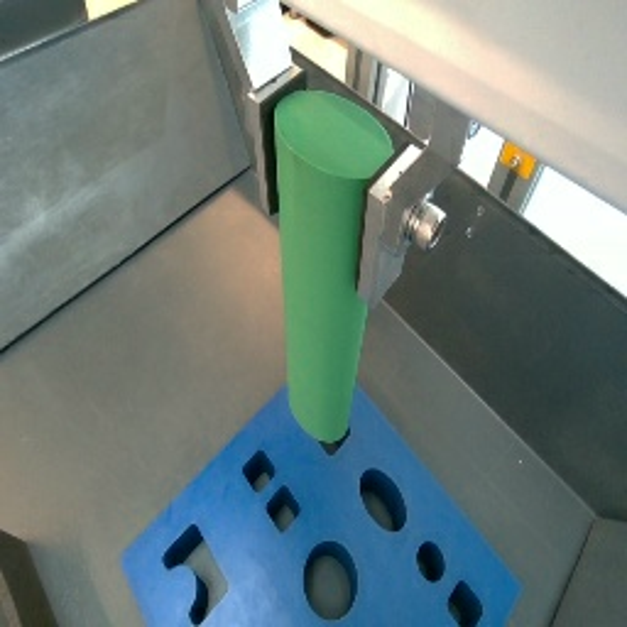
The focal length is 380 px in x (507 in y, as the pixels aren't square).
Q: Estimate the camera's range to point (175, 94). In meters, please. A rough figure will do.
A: Approximately 0.53 m
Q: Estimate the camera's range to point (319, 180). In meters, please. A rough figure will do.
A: Approximately 0.12 m
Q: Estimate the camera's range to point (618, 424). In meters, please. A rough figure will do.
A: Approximately 0.33 m
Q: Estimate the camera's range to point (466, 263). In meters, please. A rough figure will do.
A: Approximately 0.39 m
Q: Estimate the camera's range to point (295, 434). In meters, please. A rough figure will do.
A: Approximately 0.35 m
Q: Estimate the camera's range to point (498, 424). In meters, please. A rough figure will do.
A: Approximately 0.41 m
